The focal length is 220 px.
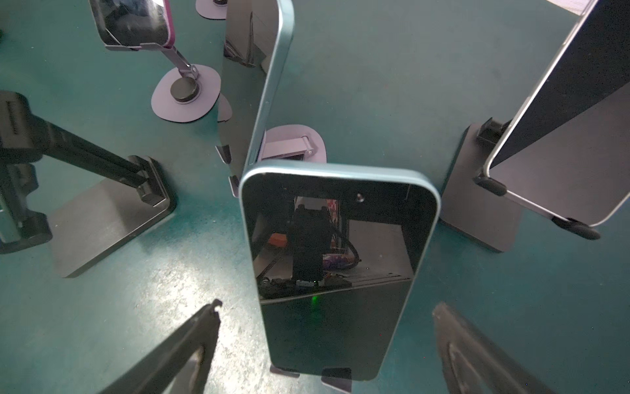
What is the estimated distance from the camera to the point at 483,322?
0.188m

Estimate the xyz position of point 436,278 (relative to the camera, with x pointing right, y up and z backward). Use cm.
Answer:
(9.9, -7.5, -20.0)

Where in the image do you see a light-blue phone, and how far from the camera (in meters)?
(337, 259), 0.091 meters

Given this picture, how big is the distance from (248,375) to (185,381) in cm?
12.9

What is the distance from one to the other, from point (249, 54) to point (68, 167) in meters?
0.280

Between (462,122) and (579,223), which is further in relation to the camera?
(462,122)

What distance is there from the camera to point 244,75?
13.8 cm

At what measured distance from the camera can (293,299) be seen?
0.106 metres

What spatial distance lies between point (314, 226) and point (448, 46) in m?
0.320

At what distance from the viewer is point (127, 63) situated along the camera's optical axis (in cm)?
29.5

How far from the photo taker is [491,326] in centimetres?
18.7

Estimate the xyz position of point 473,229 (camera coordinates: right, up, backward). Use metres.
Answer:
(0.136, -0.035, -0.206)

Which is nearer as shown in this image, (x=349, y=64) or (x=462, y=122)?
(x=462, y=122)

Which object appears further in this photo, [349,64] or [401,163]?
[349,64]

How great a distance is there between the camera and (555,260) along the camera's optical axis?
20.1 centimetres

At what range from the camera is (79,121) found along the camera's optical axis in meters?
0.268

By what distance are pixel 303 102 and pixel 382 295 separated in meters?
0.225

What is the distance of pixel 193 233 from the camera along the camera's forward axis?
0.722 ft

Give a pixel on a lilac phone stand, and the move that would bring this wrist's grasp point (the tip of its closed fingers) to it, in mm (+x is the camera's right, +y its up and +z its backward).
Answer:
[335,378], offset (7, -67, -52)
